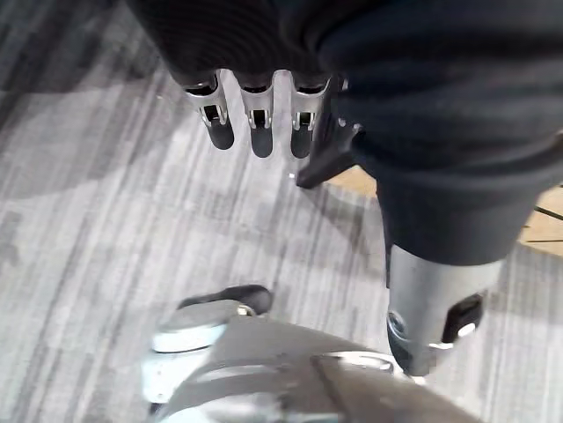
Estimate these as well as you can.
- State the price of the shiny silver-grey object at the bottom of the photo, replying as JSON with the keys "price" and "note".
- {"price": null, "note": "The price can't be told from the photo."}
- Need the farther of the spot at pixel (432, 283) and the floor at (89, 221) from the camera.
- the floor at (89, 221)
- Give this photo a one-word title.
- Reaching
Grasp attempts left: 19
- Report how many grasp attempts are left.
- 19 grasp attempts
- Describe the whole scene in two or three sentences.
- Black and silver robotic fingers reach down from the top of the view over a grey, streaked floor. A shiny silver-grey object with a rounded shape sits at the bottom, near the tip of the largest finger. A bit of a light tan surface with dark lines shows at the right.
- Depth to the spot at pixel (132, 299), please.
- 52.7 cm
